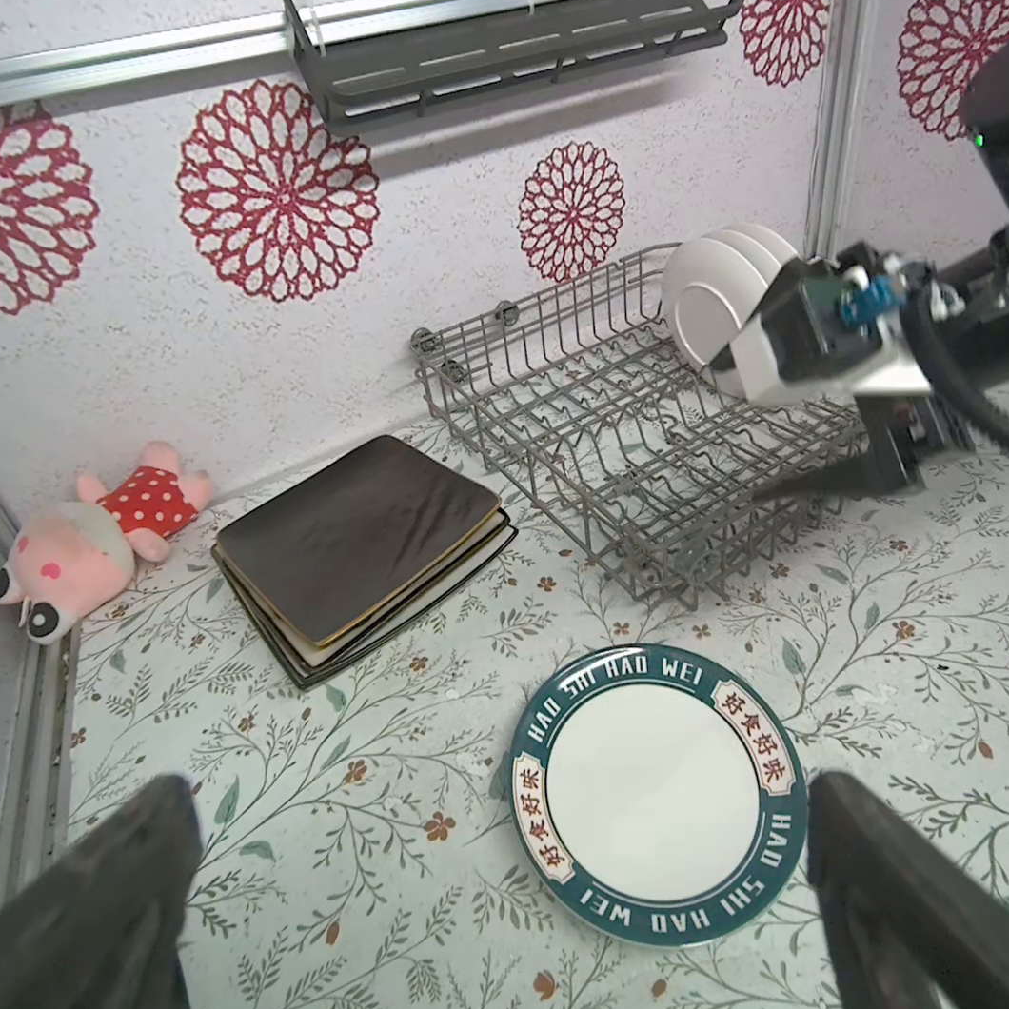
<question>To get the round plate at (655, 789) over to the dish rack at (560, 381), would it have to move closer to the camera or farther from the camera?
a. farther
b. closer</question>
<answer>a. farther</answer>
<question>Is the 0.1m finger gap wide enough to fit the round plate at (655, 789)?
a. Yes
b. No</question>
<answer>b. No</answer>
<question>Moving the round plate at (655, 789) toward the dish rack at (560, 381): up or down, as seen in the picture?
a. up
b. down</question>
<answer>a. up</answer>
